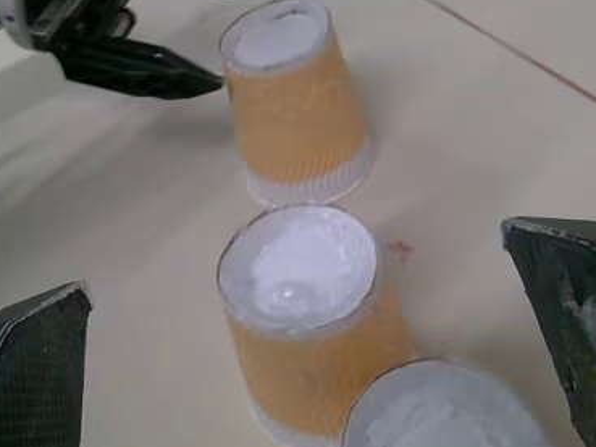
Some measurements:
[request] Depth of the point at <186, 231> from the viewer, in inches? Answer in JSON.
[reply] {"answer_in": 12.6}
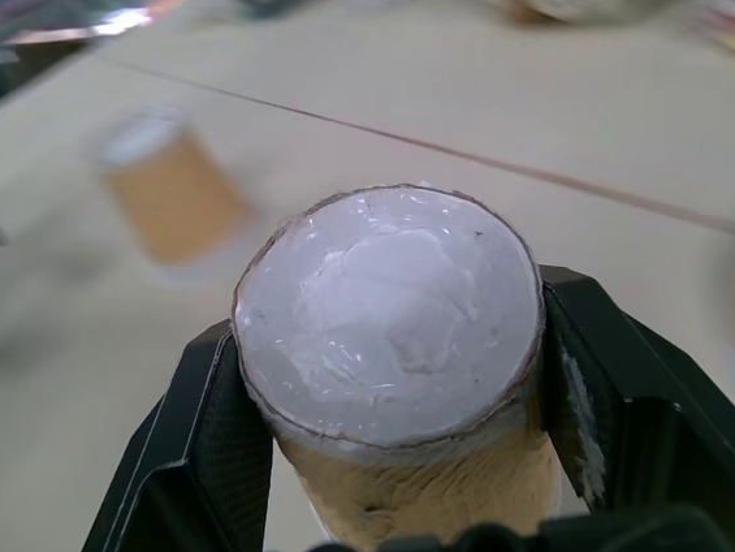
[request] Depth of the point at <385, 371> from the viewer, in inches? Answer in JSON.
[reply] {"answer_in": 2.9}
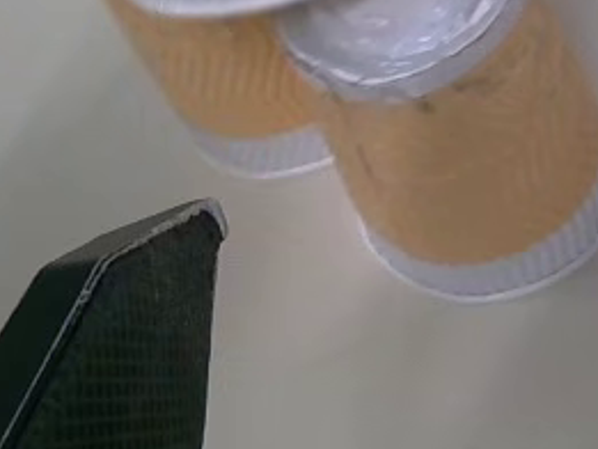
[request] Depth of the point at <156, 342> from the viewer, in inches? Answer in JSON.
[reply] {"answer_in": 3.4}
